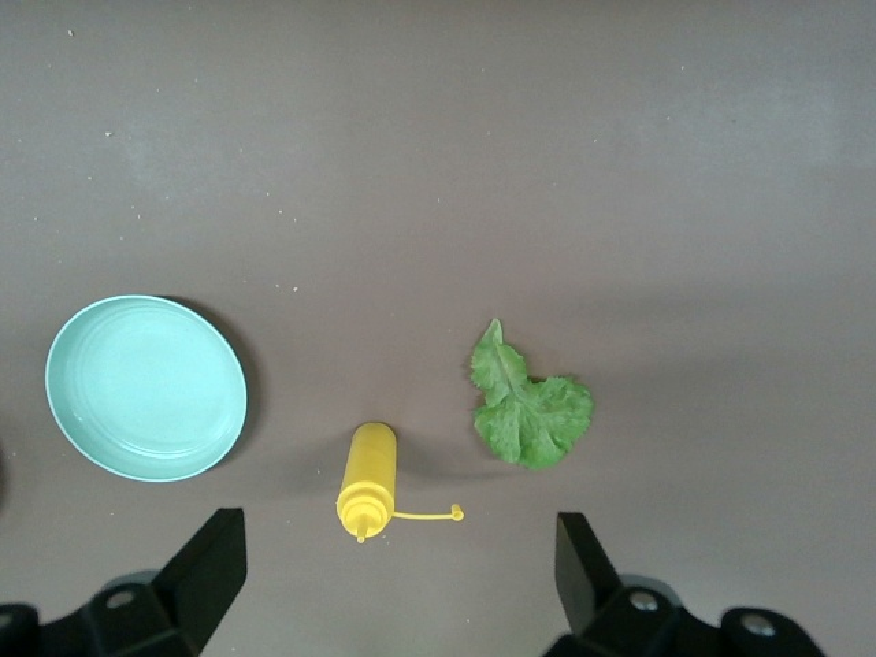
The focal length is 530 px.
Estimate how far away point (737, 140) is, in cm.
51.1
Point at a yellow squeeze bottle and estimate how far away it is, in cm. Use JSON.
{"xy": [370, 479], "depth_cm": 45.0}
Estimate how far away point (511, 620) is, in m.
0.631
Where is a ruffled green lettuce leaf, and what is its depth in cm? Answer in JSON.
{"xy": [531, 412], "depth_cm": 55.6}
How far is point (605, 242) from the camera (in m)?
0.530
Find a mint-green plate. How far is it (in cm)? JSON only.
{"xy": [145, 389], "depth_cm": 55.1}
